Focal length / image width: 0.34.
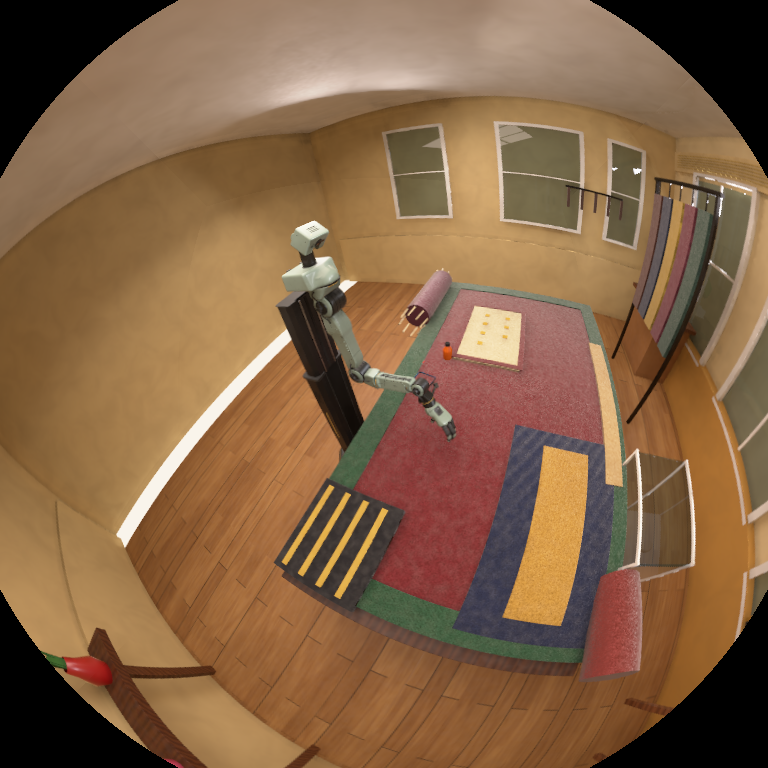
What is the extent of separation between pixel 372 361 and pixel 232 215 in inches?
112.90

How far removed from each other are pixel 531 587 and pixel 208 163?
15.909 feet

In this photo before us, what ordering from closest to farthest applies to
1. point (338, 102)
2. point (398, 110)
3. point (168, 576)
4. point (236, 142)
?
point (168, 576), point (338, 102), point (236, 142), point (398, 110)

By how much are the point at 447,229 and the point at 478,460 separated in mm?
3846

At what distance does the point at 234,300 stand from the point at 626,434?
16.579 feet

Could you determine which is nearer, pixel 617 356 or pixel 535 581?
pixel 535 581

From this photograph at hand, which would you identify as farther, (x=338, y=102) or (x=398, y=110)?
(x=398, y=110)

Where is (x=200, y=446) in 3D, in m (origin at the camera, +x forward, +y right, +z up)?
(2.641, -2.276, -0.775)

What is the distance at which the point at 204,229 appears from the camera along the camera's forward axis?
93.95 inches

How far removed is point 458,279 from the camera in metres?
4.207

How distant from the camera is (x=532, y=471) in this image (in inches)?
43.85

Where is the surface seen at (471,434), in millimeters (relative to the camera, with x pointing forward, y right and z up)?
(1357, 476, -275)

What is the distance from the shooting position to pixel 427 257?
4164mm

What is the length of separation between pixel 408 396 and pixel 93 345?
10.660ft

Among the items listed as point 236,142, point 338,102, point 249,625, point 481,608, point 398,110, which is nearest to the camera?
point 481,608

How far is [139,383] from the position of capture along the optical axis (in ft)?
6.983

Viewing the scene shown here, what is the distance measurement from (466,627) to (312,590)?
0.688 metres

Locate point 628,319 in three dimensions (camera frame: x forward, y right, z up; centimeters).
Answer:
(210.3, 292.5, 77.2)

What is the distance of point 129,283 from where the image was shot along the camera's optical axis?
1749 mm

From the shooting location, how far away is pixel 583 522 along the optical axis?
85.1cm

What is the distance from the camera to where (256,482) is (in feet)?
7.281

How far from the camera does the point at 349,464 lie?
52.78 inches

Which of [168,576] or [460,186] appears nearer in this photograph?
[168,576]
